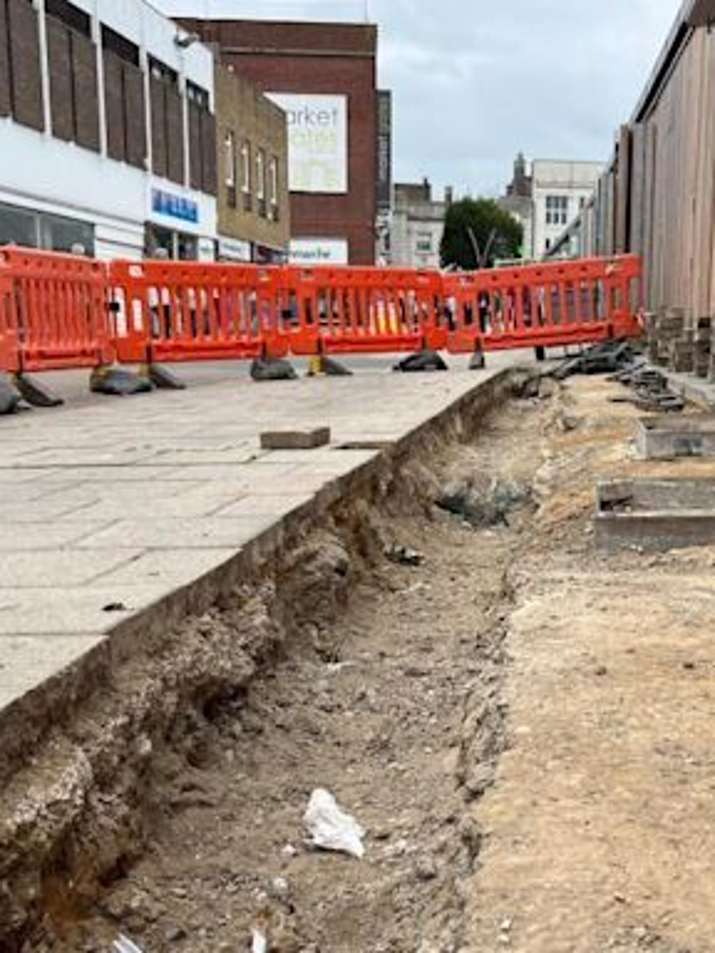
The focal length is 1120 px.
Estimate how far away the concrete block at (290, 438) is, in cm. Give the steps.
Endpoints: (258, 441), (330, 437)
Physical span ≈ 40.8 cm
Span in pixels = √((330 − 258)² + (441 − 437)²) = 72 px
Distance from the camera = focal length × physical span / span in pixels = 1120 × 40.8 / 72 = 634.7 cm
